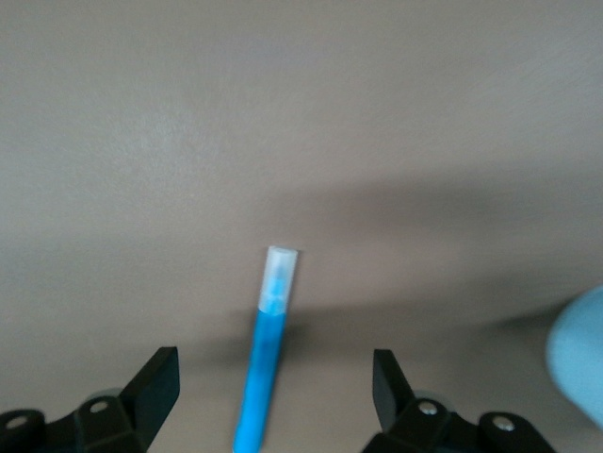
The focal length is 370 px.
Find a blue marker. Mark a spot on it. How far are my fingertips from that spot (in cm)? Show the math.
Where the fingertips would meet: pixel (279, 360), depth ≈ 16.4 cm
Blue marker: pixel (265, 350), depth ≈ 21.1 cm
Ahead = object depth − fingertip depth = 21.1 − 16.4 = 4.7 cm
Right of the fingertips ≈ -1.2 cm
Down from the fingertips ≈ 1.1 cm
Total distance = √(ahead² + right² + down²) = √(4.7² + (-1.2)² + 1.1²) = 5.0 cm
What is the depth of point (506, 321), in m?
0.206
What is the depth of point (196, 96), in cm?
19.5
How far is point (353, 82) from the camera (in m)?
0.190
